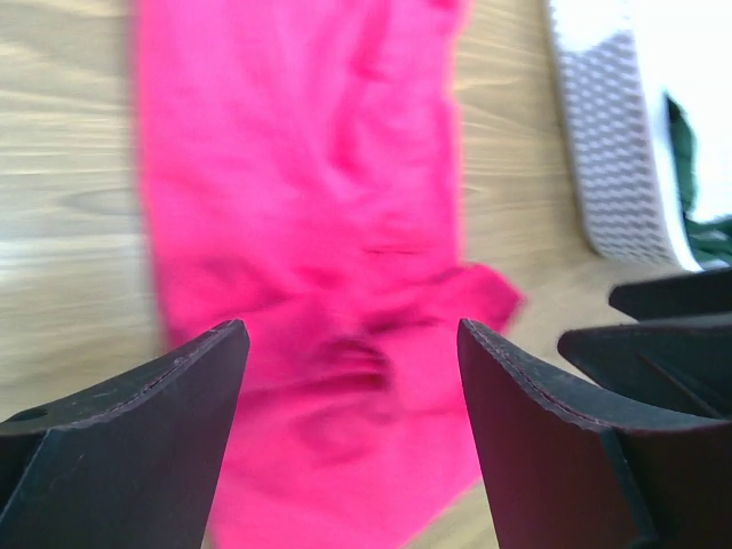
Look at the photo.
Order the spot at pixel (76, 102) and the spot at pixel (676, 240) by distance to the camera: which is closest? spot at pixel (76, 102)
How far from the camera would you say the spot at pixel (684, 124) is? In centimeters, please. 33.7
Need the closer of the spot at pixel (635, 359) and the spot at pixel (345, 235) to the camera. spot at pixel (635, 359)
